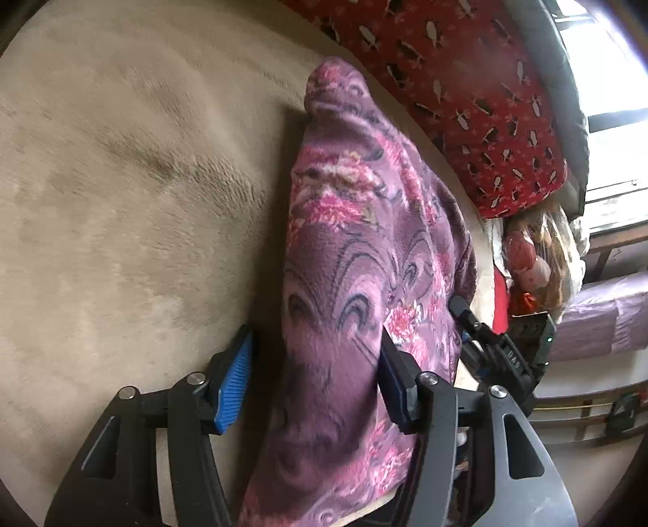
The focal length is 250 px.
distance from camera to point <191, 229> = 10.8 cm.
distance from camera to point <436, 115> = 34.8 cm.
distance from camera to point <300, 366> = 8.9 cm.
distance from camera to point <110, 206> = 8.2 cm.
